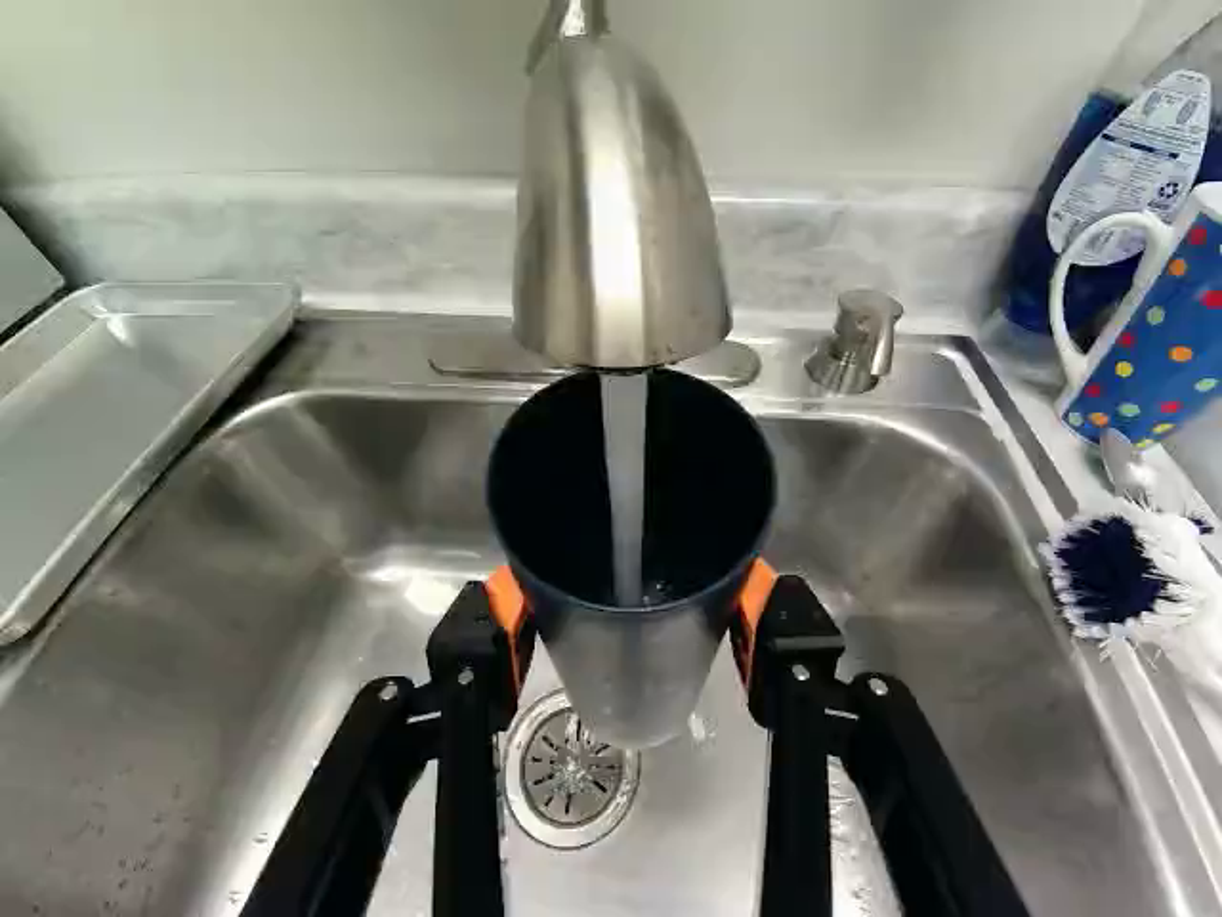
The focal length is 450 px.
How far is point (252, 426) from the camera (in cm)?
32.6
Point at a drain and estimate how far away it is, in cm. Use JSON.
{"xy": [575, 768], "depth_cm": 36.6}
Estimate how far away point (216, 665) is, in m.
0.310
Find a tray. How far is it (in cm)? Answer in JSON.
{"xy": [115, 404], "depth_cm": 32.6}
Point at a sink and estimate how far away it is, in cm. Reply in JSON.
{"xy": [289, 631], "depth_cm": 37.2}
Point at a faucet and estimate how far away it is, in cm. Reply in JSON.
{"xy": [623, 211], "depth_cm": 9.2}
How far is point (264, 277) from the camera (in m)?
0.401
